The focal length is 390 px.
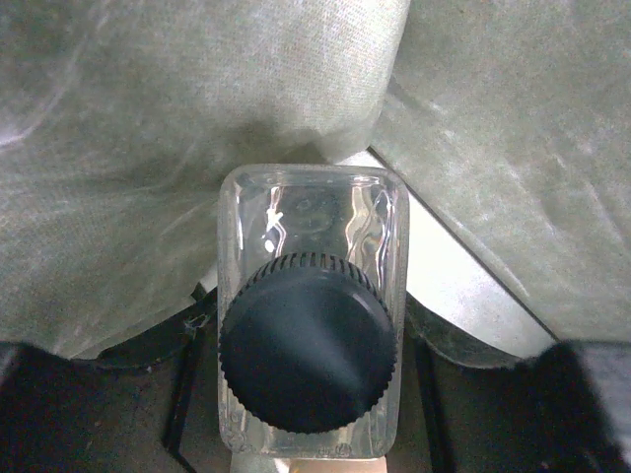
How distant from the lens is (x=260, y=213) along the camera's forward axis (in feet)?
0.322

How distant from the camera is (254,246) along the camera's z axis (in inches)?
3.87

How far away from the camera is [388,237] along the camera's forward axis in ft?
0.326

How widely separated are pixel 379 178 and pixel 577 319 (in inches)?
6.92

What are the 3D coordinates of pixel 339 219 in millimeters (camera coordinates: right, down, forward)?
(6, -5, 99)

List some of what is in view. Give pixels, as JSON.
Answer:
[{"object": "clear bottle", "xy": [311, 334]}]

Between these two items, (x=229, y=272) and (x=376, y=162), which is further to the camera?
(x=376, y=162)

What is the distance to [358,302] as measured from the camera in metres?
0.080

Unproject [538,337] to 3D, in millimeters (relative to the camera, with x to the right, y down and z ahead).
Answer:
(153, 68, 262)

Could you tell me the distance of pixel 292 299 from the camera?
79 mm

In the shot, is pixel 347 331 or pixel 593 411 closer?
pixel 593 411

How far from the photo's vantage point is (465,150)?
6.64 inches

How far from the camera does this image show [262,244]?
0.323 ft

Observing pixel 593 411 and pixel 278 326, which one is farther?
pixel 278 326

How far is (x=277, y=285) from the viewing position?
7.9 cm

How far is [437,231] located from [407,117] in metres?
0.101

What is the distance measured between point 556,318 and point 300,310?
0.682 ft
